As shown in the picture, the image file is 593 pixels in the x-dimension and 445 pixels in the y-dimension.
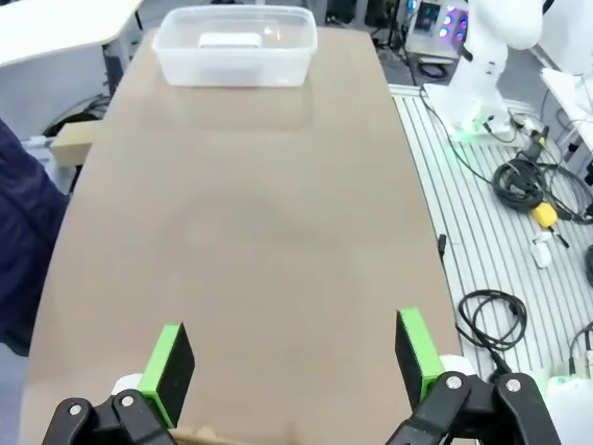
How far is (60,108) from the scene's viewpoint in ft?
6.606

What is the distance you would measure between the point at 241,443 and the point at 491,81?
921mm

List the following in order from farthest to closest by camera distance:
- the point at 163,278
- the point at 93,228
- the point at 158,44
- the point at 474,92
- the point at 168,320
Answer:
the point at 474,92, the point at 158,44, the point at 93,228, the point at 163,278, the point at 168,320

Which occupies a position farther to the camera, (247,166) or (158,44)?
(158,44)

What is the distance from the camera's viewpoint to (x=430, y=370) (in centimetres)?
10.0

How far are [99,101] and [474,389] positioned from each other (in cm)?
241.4

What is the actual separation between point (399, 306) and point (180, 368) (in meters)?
0.430

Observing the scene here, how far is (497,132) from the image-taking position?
3.019 feet

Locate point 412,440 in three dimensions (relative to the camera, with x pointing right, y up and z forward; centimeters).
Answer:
(2.6, -4.9, 7.3)

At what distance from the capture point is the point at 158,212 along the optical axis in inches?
22.11

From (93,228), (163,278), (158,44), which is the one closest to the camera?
(163,278)

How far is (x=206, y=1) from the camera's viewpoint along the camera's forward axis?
2823 mm

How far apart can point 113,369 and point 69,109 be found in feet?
7.123

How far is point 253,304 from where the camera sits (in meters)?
0.494

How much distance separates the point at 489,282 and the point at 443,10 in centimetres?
237.4

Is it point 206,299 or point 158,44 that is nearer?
point 206,299

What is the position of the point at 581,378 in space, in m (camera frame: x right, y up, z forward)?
(0.524, -0.287, 0.512)

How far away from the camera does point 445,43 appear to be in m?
2.506

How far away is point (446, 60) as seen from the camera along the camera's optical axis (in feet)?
8.234

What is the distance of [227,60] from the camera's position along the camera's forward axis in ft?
2.219

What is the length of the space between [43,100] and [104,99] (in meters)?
0.539

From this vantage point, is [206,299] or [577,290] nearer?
[206,299]

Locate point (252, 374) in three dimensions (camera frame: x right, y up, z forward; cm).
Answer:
(-5.3, -18.8, 44.1)
